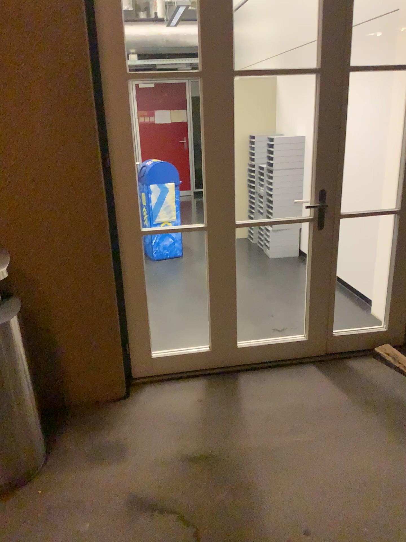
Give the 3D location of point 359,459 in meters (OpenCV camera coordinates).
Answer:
(0.71, 0.87, 2.03)

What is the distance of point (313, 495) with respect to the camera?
185 cm

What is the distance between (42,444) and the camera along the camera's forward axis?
215cm

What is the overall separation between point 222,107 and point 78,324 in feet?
4.44

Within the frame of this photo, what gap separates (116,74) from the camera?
7.19 ft

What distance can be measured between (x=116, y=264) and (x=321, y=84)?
146 cm

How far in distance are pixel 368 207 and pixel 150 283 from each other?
197cm

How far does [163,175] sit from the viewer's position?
16.2 feet

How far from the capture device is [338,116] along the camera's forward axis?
96.0 inches

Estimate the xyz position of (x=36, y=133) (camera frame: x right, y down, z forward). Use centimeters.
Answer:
(-76, -60, 207)

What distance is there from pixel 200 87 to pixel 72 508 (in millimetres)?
2017

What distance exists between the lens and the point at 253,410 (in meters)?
2.41

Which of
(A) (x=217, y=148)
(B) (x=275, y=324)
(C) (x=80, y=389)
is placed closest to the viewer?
(A) (x=217, y=148)

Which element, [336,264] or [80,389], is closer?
[80,389]

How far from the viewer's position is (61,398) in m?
2.53

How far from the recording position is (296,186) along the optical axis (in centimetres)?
461

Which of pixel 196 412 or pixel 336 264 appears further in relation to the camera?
pixel 336 264

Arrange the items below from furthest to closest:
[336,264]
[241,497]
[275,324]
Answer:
1. [336,264]
2. [275,324]
3. [241,497]

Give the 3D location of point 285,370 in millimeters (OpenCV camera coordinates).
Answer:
(514, 649, 2779)

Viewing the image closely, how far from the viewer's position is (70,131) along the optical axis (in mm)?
2090

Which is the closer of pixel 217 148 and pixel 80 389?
pixel 217 148

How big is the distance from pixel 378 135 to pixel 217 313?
1.82m

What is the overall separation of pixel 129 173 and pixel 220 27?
84 cm
